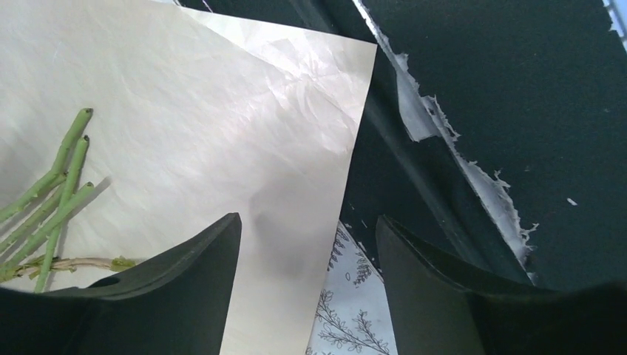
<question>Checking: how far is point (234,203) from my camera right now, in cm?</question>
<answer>17.0 centimeters or so.</answer>
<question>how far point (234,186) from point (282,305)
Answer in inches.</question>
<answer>Approximately 3.1 inches.</answer>
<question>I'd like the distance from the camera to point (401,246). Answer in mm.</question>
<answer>Roughly 109 millimeters from the viewpoint.</answer>
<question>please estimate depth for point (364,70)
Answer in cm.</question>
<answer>I'd say 12.4 centimeters.</answer>
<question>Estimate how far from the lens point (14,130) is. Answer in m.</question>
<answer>Around 0.194 meters.</answer>
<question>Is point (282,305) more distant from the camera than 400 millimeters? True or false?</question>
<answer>False.</answer>
